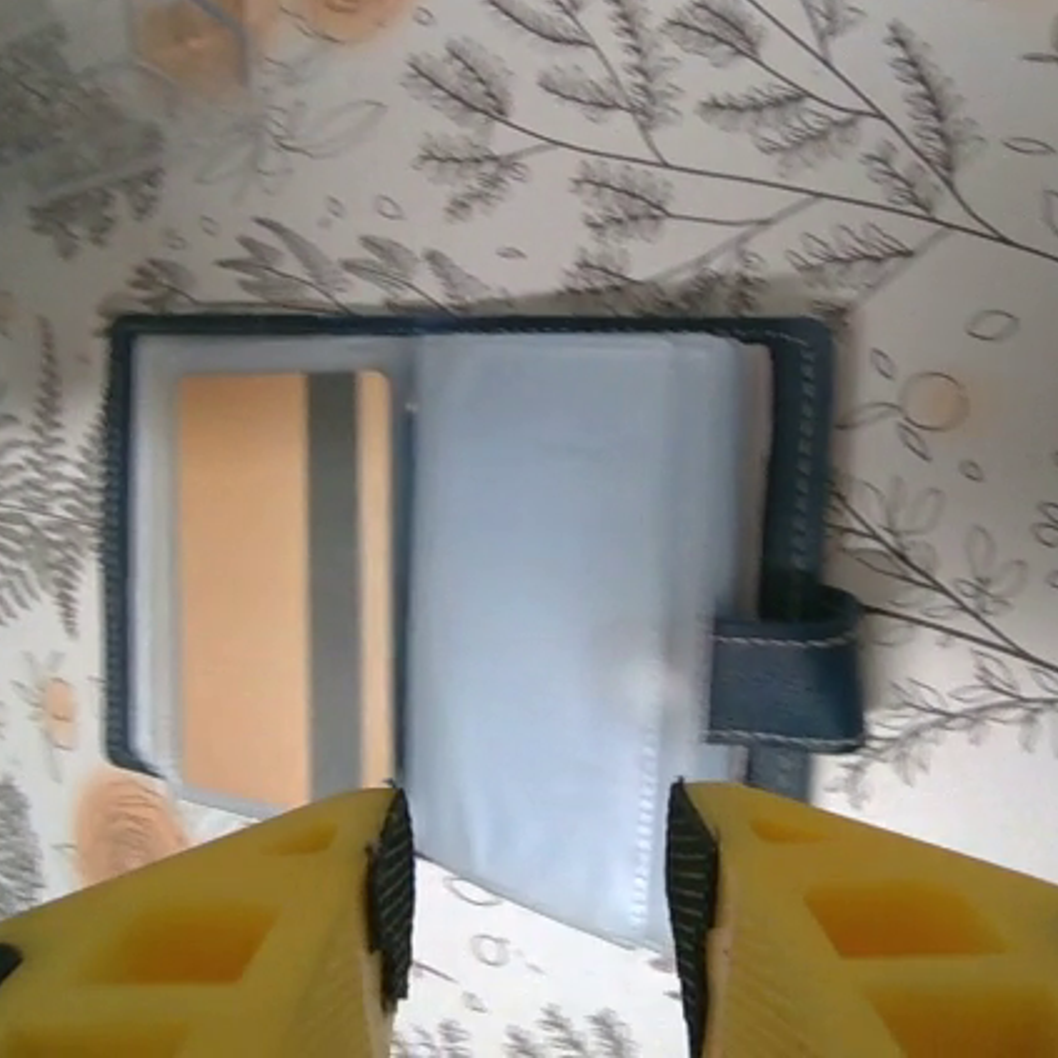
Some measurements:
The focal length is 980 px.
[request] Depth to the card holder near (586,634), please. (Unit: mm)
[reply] 161 millimeters.
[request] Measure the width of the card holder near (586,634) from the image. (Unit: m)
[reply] 0.101 meters.
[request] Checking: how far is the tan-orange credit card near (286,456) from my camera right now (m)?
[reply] 0.189 meters.
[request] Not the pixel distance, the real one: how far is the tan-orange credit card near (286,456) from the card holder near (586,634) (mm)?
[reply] 69 millimeters.
